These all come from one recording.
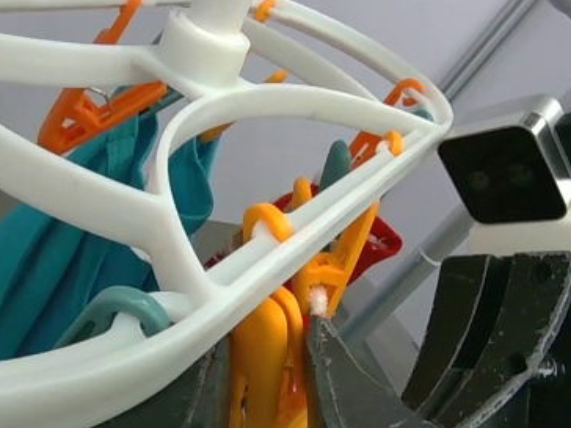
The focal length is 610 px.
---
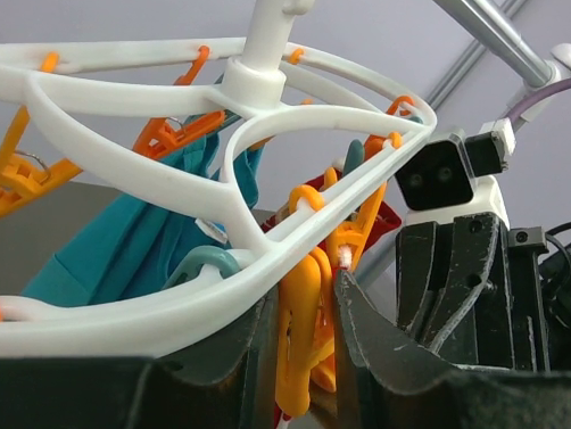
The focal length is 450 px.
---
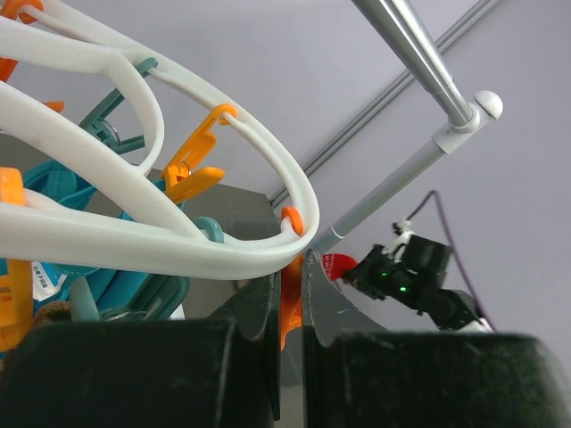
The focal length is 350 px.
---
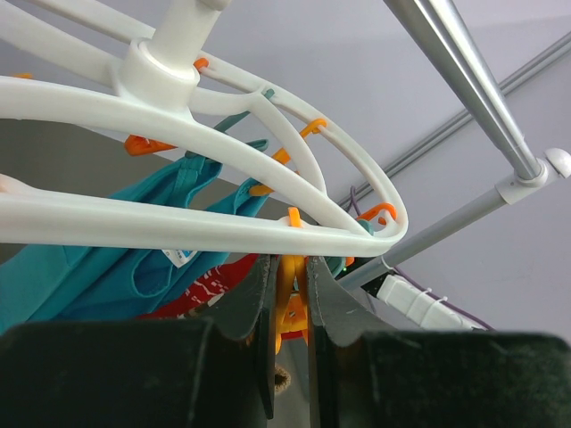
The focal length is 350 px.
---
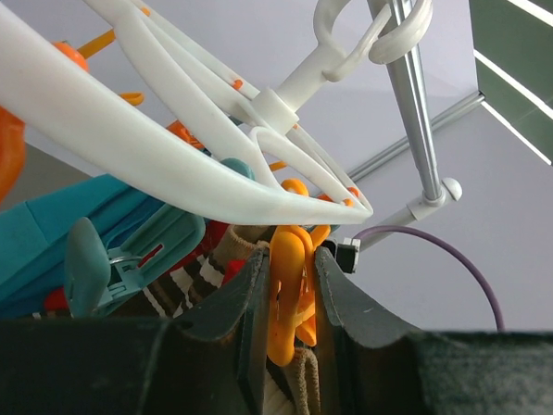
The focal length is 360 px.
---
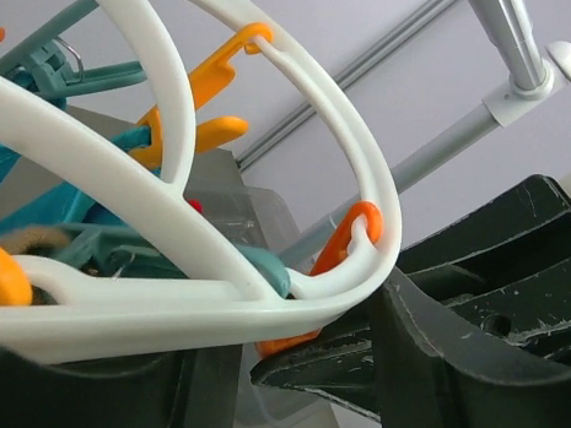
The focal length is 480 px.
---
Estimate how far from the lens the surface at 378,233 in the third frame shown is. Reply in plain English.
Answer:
From where the picture was taken, the surface at 378,233 in the third frame shown is about 97.0 cm away.
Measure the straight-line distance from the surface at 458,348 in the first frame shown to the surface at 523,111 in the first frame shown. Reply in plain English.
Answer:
A string stretched from the surface at 458,348 in the first frame shown to the surface at 523,111 in the first frame shown would measure 8.7 cm.
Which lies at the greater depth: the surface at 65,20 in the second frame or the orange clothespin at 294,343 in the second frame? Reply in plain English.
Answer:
Between the surface at 65,20 in the second frame and the orange clothespin at 294,343 in the second frame, the one lying at greater depth is the surface at 65,20 in the second frame.
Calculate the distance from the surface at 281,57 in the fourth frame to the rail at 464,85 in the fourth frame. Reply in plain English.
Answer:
The estimated distance from the rail at 464,85 in the fourth frame to the surface at 281,57 in the fourth frame is 58.2 cm.
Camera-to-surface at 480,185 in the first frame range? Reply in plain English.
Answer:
The range from the camera to the surface at 480,185 in the first frame is 23.7 cm.
